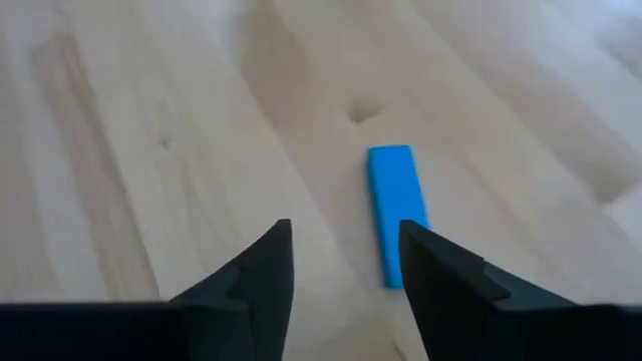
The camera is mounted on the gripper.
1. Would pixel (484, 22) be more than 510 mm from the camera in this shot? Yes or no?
No
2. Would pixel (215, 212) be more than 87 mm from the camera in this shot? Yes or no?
Yes
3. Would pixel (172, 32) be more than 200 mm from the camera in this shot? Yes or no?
Yes
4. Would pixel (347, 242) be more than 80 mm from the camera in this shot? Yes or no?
Yes
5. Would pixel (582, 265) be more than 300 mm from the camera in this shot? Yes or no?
No
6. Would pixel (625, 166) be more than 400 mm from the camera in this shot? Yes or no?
No
